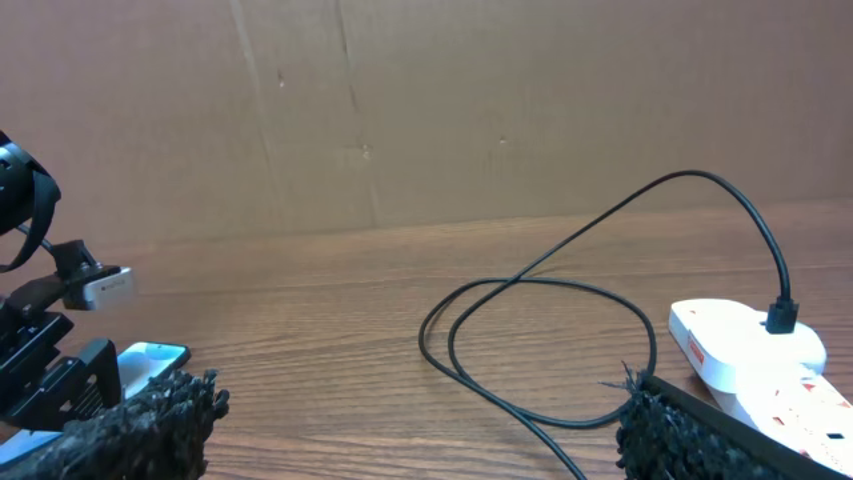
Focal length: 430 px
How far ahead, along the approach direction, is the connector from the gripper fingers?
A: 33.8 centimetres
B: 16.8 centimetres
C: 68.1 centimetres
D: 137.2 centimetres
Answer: B
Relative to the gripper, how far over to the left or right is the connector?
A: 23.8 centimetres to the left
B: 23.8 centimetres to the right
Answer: B
